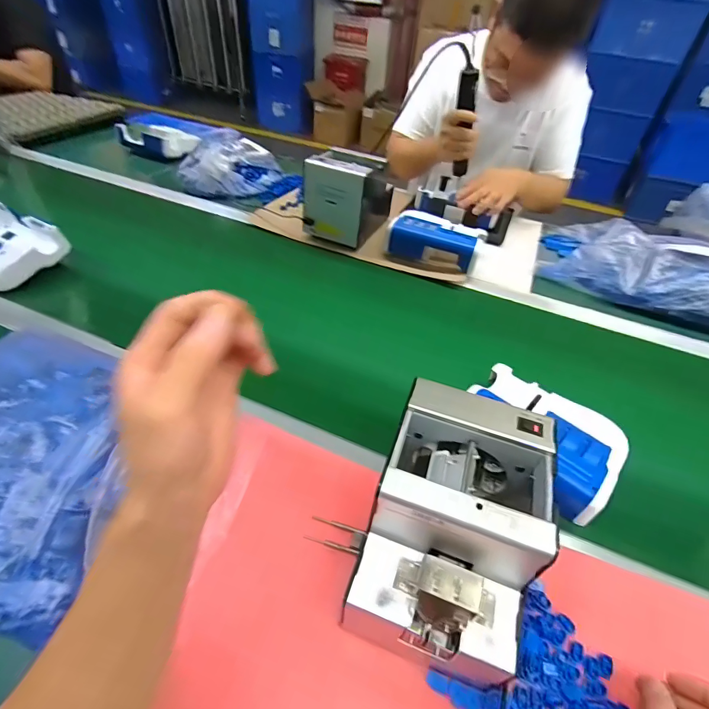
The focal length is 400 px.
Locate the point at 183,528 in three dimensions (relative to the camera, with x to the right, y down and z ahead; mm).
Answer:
(-97, 98, 227)

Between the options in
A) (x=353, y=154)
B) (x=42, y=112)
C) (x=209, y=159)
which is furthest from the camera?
(x=42, y=112)

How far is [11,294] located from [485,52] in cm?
102.0

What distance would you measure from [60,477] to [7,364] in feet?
0.57

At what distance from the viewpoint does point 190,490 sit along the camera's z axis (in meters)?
0.22

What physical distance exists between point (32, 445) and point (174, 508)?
0.935 ft

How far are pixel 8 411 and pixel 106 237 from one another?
97.3cm

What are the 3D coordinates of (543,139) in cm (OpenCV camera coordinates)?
(46.5, -52.8, 99.0)

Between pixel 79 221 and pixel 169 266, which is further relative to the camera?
pixel 169 266

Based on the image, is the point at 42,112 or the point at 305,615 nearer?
the point at 305,615

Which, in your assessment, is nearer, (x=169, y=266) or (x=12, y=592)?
(x=12, y=592)

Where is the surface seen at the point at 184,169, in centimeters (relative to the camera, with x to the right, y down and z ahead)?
(-38.4, -41.7, 90.8)

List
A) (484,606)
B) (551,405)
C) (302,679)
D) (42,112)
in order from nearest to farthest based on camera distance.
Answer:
1. (484,606)
2. (302,679)
3. (551,405)
4. (42,112)

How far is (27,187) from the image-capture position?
1.04 metres

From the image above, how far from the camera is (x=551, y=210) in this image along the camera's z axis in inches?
40.33

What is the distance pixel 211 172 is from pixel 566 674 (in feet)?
3.31

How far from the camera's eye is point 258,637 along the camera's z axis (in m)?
0.34

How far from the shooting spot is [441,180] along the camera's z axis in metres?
0.97

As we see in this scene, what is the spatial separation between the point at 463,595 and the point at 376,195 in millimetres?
772

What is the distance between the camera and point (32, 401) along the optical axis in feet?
1.40

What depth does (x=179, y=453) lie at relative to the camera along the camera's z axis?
19.9cm

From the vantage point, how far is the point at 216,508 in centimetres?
38.9

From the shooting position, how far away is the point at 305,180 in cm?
75.1
